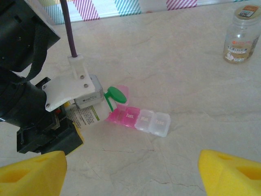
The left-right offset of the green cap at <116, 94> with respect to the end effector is 2.4 cm to the left.
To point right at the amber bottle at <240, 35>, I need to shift 18.8 cm to the right and 5.0 cm up.
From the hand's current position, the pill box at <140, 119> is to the right.
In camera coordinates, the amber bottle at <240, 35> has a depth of 26.9 cm.
